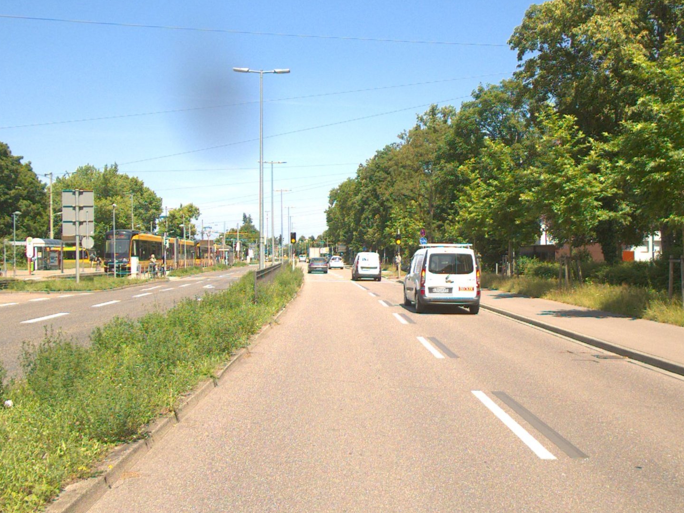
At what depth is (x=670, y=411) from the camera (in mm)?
7796

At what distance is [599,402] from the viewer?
8358mm

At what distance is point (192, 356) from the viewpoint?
31.7ft

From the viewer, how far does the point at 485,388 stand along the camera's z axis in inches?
359

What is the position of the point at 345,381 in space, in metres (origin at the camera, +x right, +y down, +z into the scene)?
(0.04, 1.49, 9.50)

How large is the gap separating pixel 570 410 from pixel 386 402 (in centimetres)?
190

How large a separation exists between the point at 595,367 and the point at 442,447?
550 centimetres

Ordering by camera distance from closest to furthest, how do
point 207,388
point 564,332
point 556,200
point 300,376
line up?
point 207,388
point 300,376
point 564,332
point 556,200

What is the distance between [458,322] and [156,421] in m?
12.2

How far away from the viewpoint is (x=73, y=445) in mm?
5535

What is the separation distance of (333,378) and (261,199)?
73.3ft

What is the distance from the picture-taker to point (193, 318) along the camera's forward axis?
12.2 meters

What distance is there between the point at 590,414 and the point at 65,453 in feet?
16.3

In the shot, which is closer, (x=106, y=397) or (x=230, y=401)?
(x=106, y=397)

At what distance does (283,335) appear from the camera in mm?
14700

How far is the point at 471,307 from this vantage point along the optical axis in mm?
20667

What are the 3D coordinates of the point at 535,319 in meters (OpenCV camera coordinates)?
(4.61, 1.42, 18.13)

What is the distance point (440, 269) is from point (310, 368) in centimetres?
1064

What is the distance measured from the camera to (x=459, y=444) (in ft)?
20.9

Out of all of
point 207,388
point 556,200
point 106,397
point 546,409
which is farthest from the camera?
point 556,200

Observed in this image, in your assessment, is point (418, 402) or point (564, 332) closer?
point (418, 402)

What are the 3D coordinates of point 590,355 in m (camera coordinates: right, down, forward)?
(4.06, 1.54, 12.41)

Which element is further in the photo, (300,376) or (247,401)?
(300,376)
